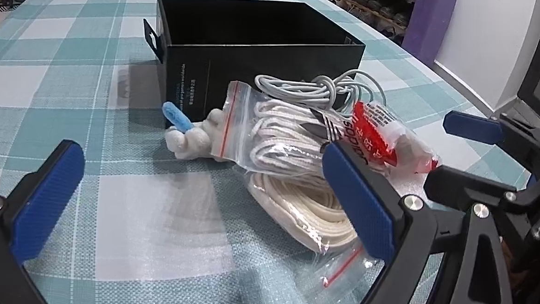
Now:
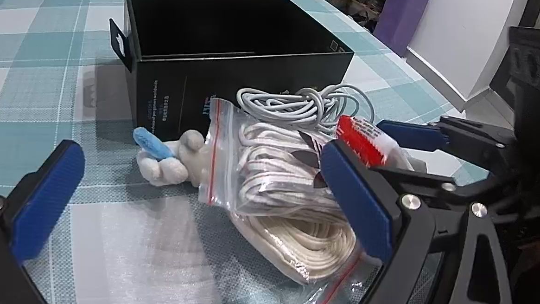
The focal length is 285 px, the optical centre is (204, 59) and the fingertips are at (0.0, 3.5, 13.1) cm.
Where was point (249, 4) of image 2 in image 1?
[268, 8]
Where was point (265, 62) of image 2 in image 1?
[281, 50]
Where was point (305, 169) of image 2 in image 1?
[313, 139]
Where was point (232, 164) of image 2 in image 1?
[245, 130]
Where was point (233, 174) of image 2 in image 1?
[245, 138]
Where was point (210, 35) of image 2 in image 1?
[233, 32]
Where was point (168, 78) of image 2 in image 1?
[194, 62]
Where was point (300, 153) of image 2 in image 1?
[310, 126]
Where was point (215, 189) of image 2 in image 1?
[227, 147]
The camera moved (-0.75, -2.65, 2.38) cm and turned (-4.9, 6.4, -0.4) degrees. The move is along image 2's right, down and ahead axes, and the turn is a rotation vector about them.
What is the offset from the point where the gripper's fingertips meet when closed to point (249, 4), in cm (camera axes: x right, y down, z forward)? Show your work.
Match in image 1: (268, 8)
Lens distortion: small
Corrected for the turn = (268, 8) rotated by (4.9, -6.4, 0.4) degrees = (237, -16)
Parallax in y = -16 - 4 = -20 px
Pixels from centre = -16 - 59 = -75 px
Depth = (focal length · move down - pixels from centre · move ahead) / parallax = (285 · (-2.65) - (-75) · 2.38) / (-20) = (-755.25 - (-178.5)) / (-20) = -576.75 / (-20) = 28.8 cm
Right of the camera = (x - centre x) · depth / focal length = (249 - 204) · 28.8 / 285 = 4.5 cm
Down from the camera = (y - centre y) · depth / focal length = (4 - 59) · 28.8 / 285 = -5.6 cm
Offset = (right, down, depth) - fingertips = (4.5, -5.6, 28.8) - (0.0, 3.5, 13.1) = (4.5, -9.1, 15.7) cm
Would closing now pinch that exact spot? no
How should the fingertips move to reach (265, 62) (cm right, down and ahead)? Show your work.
Match in image 1: (281, 50)
Lens distortion: small
Corrected for the turn = (281, 50) rotated by (4.9, -6.4, 0.4) degrees = (248, 26)
Parallax in y = 26 - 62 = -36 px
Pixels from centre = 26 - 59 = -33 px
Depth = (focal length · move down - pixels from centre · move ahead) / parallax = (285 · (-2.65) - (-33) · 2.38) / (-36) = (-755.25 - (-78.54)) / (-36) = -676.71 / (-36) = 18.8 cm
Right of the camera = (x - centre x) · depth / focal length = (265 - 204) · 18.8 / 285 = 4.0 cm
Down from the camera = (y - centre y) · depth / focal length = (62 - 59) · 18.8 / 285 = 0.2 cm
Offset = (right, down, depth) - fingertips = (4.0, 0.2, 18.8) - (0.0, 3.5, 13.1) = (4.0, -3.3, 5.7) cm
Would closing now pinch that exact spot? no
